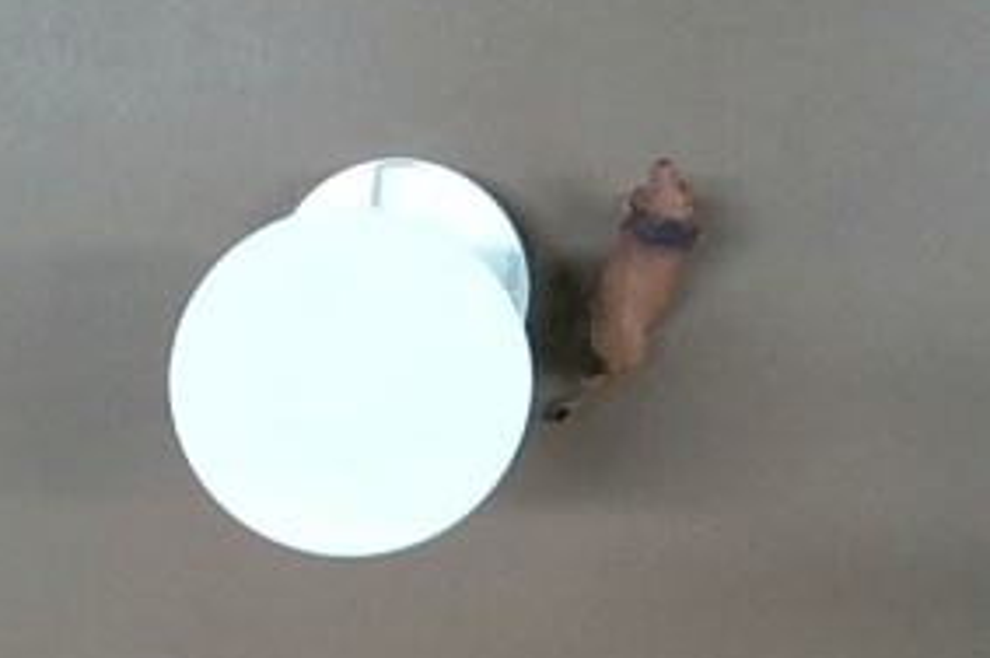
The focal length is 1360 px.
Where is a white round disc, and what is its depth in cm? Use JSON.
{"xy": [348, 386], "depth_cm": 43.3}
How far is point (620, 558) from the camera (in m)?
0.667
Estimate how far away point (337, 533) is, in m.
0.429
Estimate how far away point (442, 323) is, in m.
0.436
